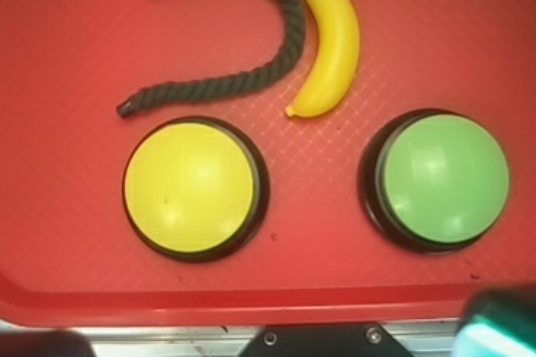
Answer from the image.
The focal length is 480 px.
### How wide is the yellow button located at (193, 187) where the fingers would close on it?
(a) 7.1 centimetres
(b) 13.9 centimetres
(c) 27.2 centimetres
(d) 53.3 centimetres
a

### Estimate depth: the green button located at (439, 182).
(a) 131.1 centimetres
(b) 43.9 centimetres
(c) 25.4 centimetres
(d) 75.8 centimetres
c

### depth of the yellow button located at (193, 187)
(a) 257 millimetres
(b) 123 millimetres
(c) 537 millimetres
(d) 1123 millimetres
a

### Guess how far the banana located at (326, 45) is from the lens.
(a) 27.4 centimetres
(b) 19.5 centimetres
a

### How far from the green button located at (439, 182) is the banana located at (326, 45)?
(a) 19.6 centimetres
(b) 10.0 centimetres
b

